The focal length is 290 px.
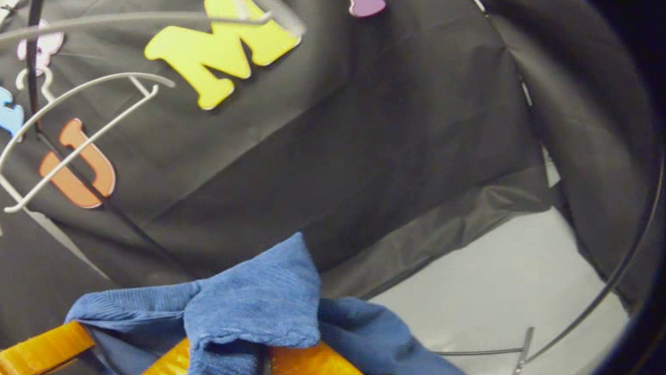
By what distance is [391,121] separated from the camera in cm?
80.1

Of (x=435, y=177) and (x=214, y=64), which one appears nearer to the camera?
(x=214, y=64)

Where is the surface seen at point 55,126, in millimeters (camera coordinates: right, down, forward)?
(-740, -218, 465)

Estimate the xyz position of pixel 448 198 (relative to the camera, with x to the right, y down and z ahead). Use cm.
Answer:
(47.0, 4.4, 105.7)

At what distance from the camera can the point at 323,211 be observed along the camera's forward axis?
0.905 meters

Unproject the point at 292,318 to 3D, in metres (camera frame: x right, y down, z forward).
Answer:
(-0.013, 0.059, 0.100)

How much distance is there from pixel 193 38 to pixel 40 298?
1106 millimetres

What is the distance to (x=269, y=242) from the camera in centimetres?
92.4

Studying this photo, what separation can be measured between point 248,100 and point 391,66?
0.414 metres

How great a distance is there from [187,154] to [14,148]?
55.8 cm

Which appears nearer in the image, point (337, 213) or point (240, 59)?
point (240, 59)

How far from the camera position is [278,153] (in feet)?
2.498

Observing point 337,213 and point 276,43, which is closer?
point 276,43

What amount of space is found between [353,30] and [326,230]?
710 millimetres

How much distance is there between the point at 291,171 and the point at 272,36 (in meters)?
0.432

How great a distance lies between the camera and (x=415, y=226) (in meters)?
1.119

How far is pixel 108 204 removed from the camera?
0.554m

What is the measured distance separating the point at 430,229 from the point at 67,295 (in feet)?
4.686

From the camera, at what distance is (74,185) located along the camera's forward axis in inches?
21.60

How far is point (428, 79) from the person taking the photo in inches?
29.70

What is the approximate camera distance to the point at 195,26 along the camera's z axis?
0.538 metres
